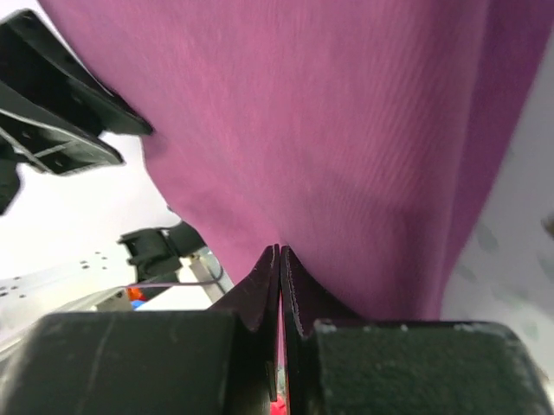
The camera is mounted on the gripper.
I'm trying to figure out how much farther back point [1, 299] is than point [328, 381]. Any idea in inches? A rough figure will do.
17 inches
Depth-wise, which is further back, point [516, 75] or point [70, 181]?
point [70, 181]
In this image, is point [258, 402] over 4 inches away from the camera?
no
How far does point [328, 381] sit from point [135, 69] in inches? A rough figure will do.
8 inches
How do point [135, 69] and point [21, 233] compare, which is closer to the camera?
point [135, 69]
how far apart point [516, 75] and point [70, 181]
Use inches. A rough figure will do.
34 inches
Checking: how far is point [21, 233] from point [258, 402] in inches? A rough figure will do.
34 inches
